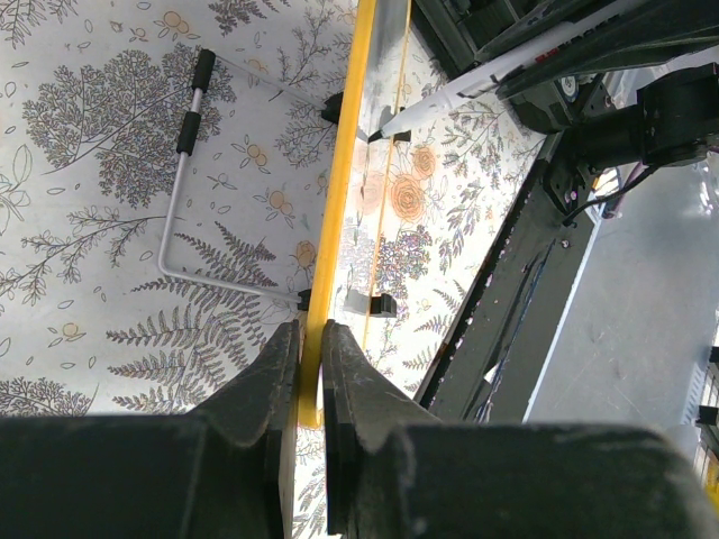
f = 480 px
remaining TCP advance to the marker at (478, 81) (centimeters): 9.2
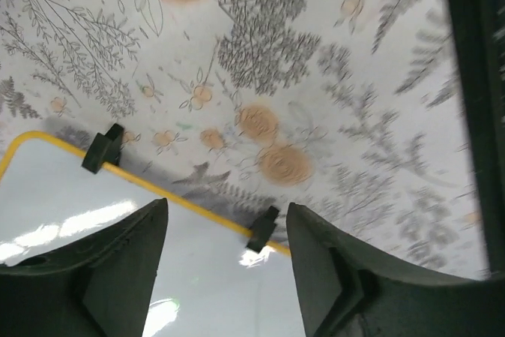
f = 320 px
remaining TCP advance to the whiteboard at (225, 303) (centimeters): 0.6
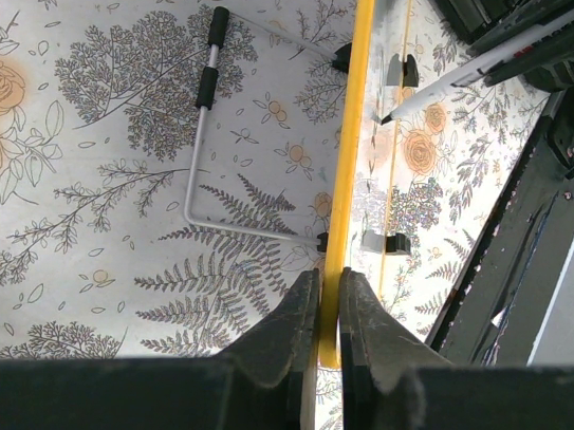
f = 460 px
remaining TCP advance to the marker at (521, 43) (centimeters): 10.6
